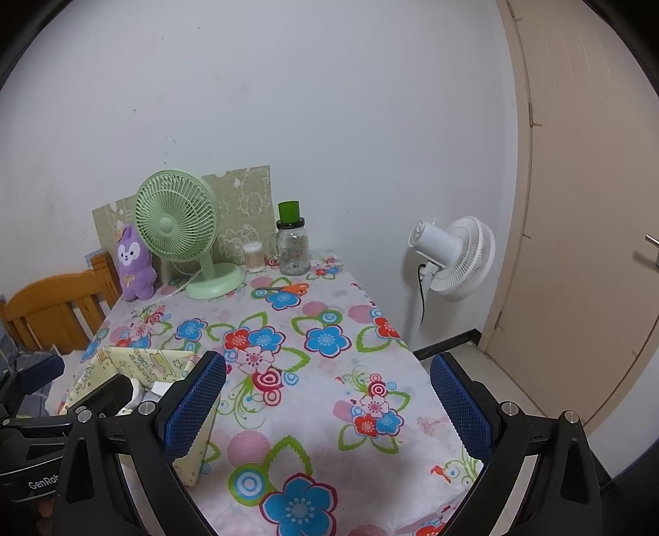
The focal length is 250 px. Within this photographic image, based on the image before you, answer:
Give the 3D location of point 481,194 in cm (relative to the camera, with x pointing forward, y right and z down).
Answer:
(87.0, 64.1, -36.5)

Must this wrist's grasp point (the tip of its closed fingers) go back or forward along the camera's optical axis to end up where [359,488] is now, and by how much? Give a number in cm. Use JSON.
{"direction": "forward", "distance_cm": 8.2}

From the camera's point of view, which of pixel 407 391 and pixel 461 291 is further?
pixel 461 291

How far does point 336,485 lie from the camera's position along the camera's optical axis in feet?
0.714

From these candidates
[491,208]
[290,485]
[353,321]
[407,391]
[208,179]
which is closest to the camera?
[290,485]

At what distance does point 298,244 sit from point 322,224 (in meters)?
0.175

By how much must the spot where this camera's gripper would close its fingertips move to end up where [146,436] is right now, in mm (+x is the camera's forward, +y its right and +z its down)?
(-78, -56, 10)

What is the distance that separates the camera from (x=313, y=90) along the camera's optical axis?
565 millimetres

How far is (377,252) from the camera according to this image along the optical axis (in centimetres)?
86.7

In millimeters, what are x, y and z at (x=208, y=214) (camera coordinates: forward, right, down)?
(469, -244, -141)

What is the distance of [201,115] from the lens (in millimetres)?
517

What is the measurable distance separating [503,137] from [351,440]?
3.957 ft

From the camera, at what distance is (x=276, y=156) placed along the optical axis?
0.637 metres

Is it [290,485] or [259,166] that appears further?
[259,166]

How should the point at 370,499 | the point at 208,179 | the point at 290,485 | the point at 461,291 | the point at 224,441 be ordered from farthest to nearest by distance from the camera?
the point at 461,291, the point at 208,179, the point at 224,441, the point at 290,485, the point at 370,499

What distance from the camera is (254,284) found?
24.92 inches

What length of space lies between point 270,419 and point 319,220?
0.594 m

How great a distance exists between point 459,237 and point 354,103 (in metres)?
0.527

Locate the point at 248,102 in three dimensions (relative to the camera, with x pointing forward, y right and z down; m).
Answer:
(0.537, -0.213, -0.489)

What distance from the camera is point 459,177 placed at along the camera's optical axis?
81.0 centimetres

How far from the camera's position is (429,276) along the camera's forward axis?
2.542 ft

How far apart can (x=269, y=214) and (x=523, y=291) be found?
114.6 centimetres

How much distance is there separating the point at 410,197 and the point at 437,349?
2.900 ft

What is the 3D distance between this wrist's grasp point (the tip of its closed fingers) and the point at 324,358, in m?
0.286

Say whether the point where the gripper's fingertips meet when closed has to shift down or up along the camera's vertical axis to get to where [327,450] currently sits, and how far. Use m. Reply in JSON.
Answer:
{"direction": "down", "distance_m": 0.167}

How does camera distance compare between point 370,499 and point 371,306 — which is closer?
point 370,499

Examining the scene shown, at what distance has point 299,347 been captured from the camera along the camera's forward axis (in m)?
0.427
